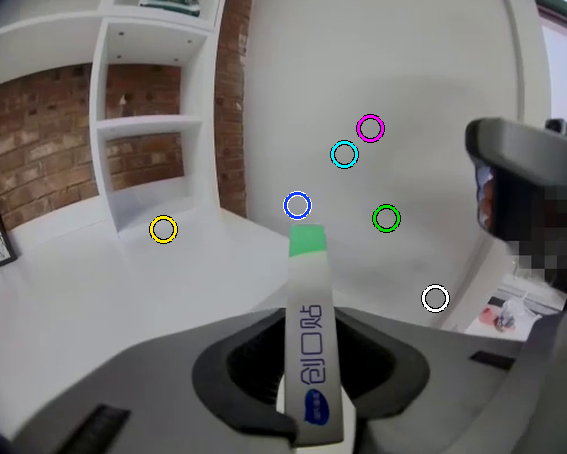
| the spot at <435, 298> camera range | 42.2 cm |
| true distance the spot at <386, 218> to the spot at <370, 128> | 28.8 cm |
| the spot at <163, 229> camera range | 37.8 cm |
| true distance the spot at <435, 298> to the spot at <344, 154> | 60.1 cm |
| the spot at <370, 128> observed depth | 42.3 cm |
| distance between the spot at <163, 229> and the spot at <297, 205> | 50.3 cm |
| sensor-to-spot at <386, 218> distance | 47.9 cm |
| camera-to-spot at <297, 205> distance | 72.1 cm |
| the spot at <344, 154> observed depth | 50.9 cm |
